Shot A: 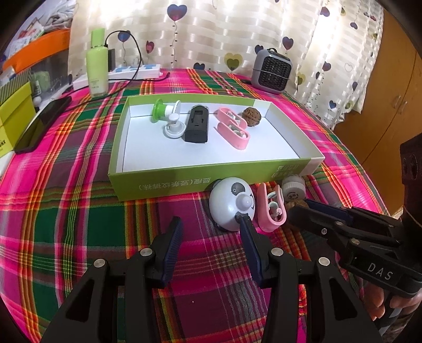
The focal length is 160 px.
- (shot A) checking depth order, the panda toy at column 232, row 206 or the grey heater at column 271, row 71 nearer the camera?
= panda toy
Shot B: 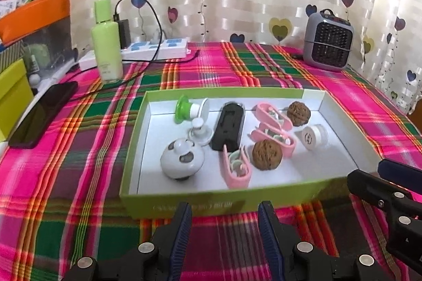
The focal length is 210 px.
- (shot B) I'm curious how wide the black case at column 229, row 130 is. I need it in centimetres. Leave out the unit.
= 2.8
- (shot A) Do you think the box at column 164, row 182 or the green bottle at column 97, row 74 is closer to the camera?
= box
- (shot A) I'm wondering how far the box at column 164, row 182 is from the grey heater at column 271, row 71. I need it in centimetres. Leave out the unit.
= 44.5
